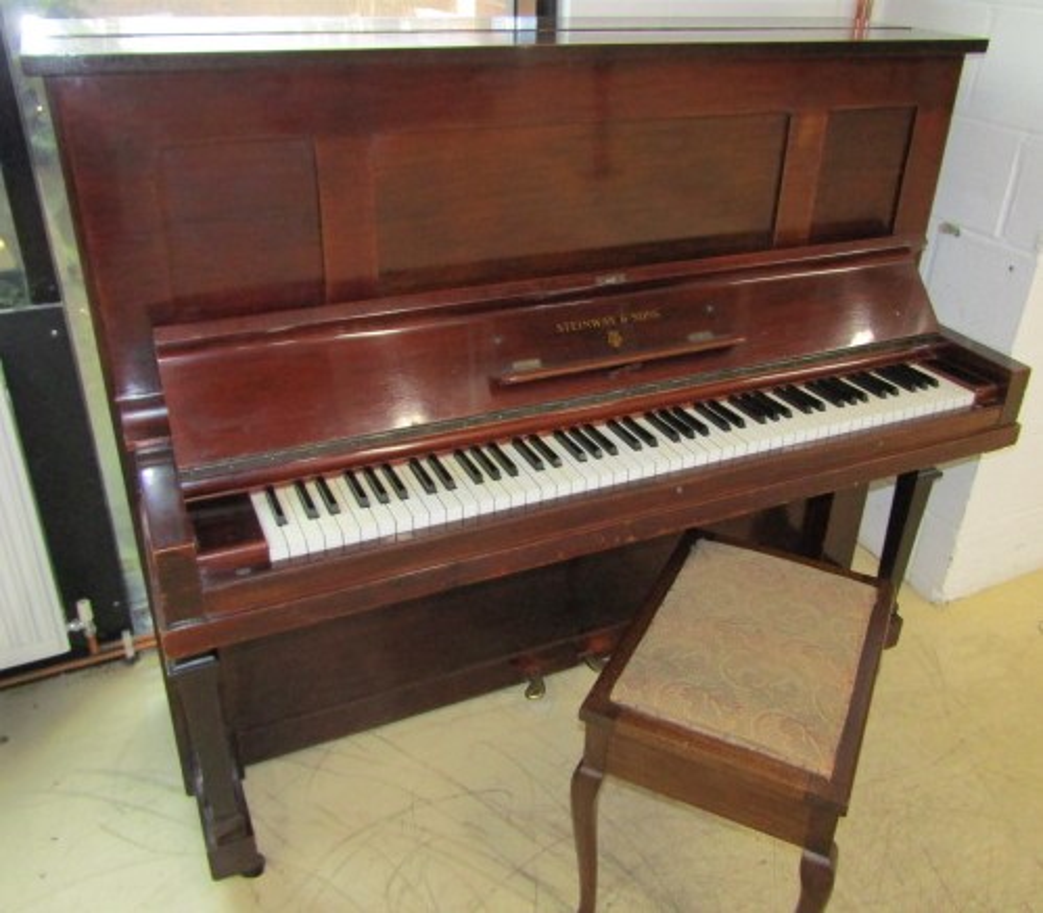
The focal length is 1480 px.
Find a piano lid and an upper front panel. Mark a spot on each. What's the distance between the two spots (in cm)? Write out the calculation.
Piano lid: at (414, 38), depth ≈ 227.2 cm
Upper front panel: at (475, 170), depth ≈ 234.4 cm
Gap across the image ≈ 20.9 cm
Depth gap = 234.4 - 227.2 = 7.2 cm
Total distance = √(gap across the image² + depth gap²) = √(20.9² + 7.2²) = 22.1 cm
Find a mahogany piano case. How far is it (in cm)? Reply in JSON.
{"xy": [492, 339], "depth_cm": 235.9}
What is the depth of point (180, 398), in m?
2.186
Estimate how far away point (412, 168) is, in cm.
229.4
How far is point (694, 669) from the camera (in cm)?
220.6
